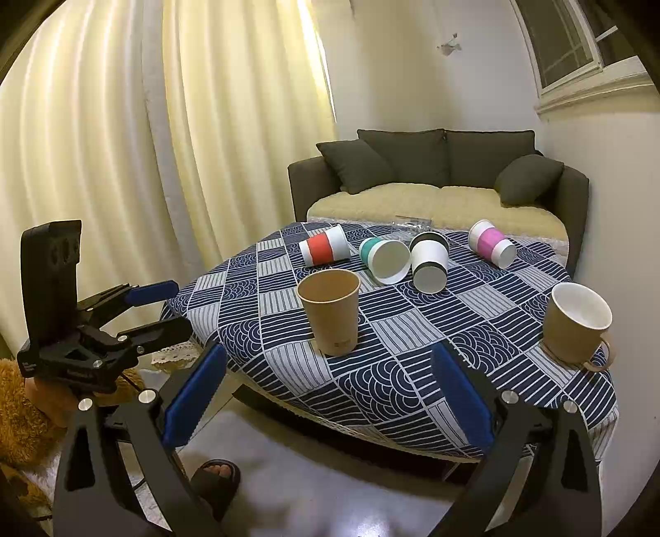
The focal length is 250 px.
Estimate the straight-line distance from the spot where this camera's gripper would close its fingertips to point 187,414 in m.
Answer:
0.08

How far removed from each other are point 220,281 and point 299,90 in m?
1.47

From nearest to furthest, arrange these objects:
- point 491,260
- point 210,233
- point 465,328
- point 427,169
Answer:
point 465,328, point 491,260, point 210,233, point 427,169

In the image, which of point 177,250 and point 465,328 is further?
point 177,250

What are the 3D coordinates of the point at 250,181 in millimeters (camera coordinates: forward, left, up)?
(1186, 387, 470)

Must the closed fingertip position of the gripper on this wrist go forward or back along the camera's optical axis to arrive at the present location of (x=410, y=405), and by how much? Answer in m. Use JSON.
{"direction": "forward", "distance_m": 0.094}

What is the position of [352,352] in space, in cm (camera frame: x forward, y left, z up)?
(29.5, -3.2, -9.4)

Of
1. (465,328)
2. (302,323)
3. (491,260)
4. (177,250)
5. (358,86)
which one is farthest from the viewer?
(358,86)

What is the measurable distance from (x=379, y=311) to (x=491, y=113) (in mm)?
1481

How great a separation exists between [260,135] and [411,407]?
1.36 metres

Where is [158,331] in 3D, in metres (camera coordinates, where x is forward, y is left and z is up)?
(0.136, 0.110, -0.037)

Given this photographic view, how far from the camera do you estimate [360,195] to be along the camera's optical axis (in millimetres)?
1126

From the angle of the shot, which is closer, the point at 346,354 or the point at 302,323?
the point at 346,354

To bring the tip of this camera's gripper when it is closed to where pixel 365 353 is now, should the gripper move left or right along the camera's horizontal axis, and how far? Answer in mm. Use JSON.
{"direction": "right", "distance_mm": 45}

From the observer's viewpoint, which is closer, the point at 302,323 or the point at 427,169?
the point at 302,323

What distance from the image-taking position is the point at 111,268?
2.202 ft

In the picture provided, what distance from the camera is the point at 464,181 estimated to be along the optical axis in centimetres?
116.8

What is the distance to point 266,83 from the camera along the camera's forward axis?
43.50 inches

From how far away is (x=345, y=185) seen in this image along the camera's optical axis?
119.4 centimetres

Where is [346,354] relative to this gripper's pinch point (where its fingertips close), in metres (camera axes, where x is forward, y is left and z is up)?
(0.164, -0.023, -0.060)

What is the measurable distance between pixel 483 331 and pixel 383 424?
17.1 centimetres

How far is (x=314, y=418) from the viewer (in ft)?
1.05

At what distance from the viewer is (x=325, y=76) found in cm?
146.0

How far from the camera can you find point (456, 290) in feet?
1.21

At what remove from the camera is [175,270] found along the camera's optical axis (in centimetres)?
87.5

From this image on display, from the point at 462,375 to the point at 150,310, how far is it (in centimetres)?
105.6

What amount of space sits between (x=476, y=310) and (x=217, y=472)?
0.68 meters
